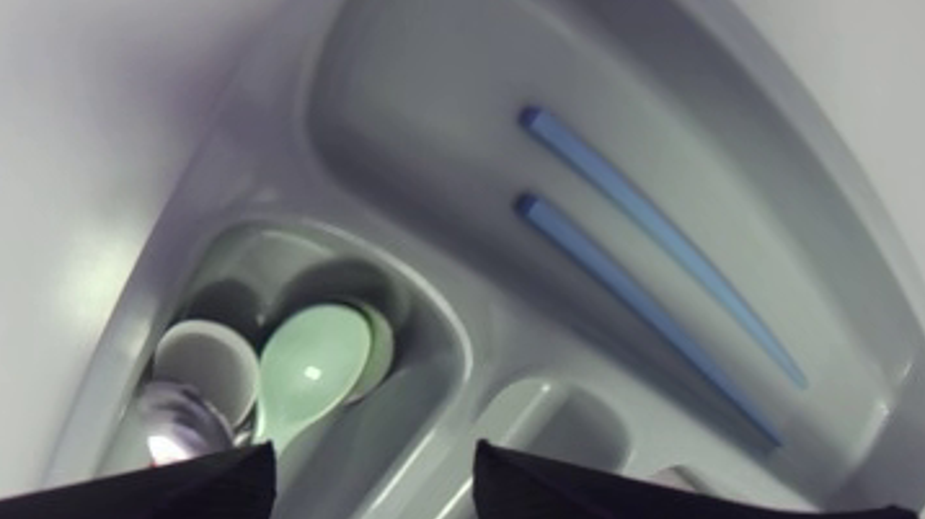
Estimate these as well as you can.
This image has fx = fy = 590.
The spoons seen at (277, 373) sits 14.2 centimetres from the camera.
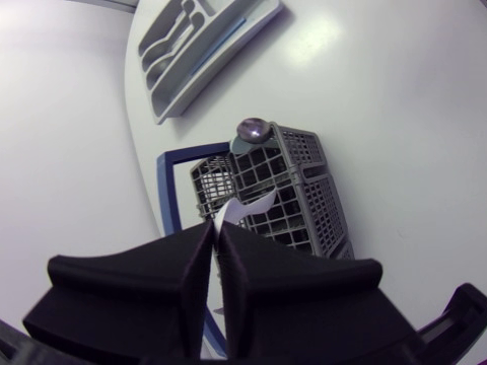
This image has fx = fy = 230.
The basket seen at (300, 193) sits 20.1 centimetres from the camera.
